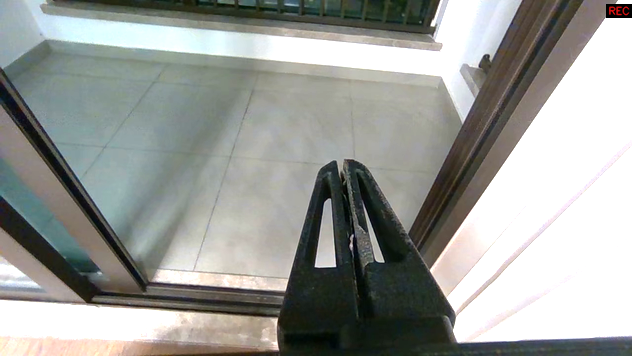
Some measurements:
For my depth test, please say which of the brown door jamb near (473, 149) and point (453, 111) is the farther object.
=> Point (453, 111)
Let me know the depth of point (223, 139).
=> Roughly 1.59 m
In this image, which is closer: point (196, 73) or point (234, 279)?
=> Point (234, 279)
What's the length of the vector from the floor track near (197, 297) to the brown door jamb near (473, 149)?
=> Roughly 0.97 m
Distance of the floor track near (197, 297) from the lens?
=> Roughly 1.08 m
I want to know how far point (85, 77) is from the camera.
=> Roughly 1.84 m
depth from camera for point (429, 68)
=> Roughly 2.07 m
